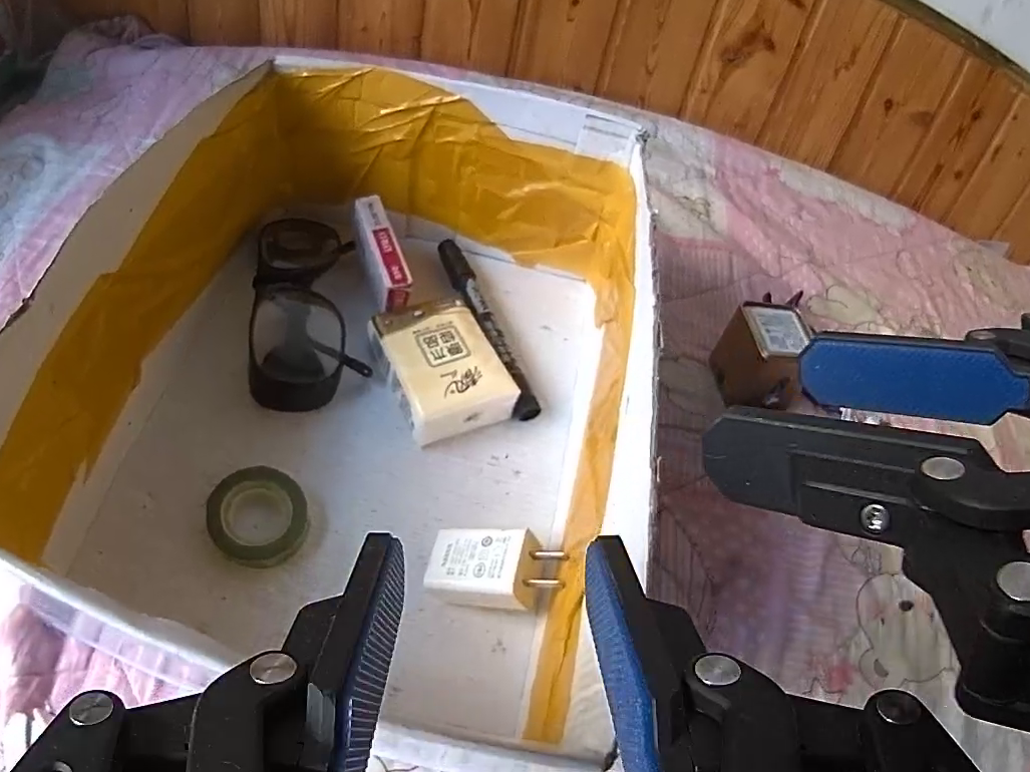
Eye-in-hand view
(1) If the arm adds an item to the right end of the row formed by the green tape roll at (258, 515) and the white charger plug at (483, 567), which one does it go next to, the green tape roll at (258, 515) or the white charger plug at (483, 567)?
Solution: The white charger plug.
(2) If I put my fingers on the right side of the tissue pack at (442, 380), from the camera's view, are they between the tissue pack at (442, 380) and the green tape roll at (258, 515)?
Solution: No.
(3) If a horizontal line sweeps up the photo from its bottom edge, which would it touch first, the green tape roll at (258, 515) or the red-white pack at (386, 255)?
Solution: The green tape roll.
